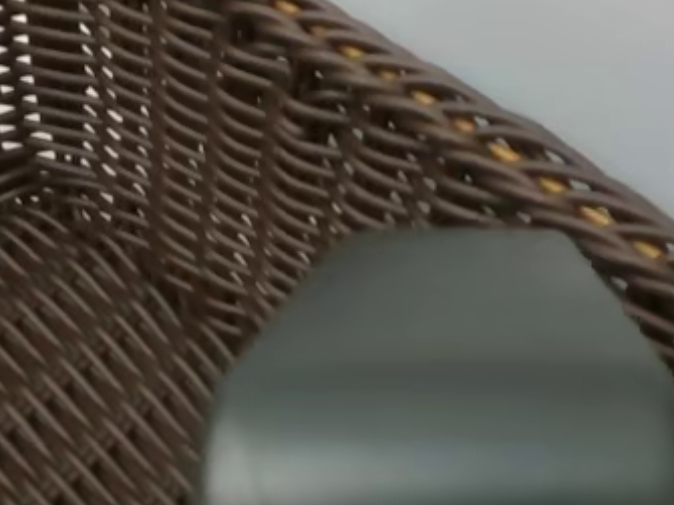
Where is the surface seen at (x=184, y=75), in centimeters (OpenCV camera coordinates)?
(-3.6, -4.1, 29.0)

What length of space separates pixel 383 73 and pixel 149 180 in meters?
0.095

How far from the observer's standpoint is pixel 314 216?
0.277 m

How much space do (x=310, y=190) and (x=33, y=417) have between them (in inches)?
3.65

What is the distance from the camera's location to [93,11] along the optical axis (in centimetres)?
30.6

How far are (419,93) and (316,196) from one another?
4.1 centimetres

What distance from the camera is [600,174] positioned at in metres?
0.225

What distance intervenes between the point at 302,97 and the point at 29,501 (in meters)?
0.115

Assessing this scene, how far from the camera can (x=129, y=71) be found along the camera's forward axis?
1.011 feet

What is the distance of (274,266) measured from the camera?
0.976ft

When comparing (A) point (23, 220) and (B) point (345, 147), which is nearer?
(B) point (345, 147)

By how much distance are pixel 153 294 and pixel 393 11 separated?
0.318ft

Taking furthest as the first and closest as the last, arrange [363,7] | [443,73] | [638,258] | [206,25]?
[363,7] → [206,25] → [443,73] → [638,258]

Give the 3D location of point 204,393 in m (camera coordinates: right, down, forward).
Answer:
(-0.033, 0.035, 0.306)

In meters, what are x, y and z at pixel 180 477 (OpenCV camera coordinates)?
(-0.037, 0.054, 0.292)

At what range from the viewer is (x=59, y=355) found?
1.032 ft

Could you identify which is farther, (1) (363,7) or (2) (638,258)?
(1) (363,7)

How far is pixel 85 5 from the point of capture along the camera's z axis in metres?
0.307

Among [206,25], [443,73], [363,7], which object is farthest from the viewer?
[363,7]

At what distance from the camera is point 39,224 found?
341 mm

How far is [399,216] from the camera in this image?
25.6cm

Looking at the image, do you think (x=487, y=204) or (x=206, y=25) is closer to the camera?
(x=487, y=204)

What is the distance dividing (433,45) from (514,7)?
0.035 metres
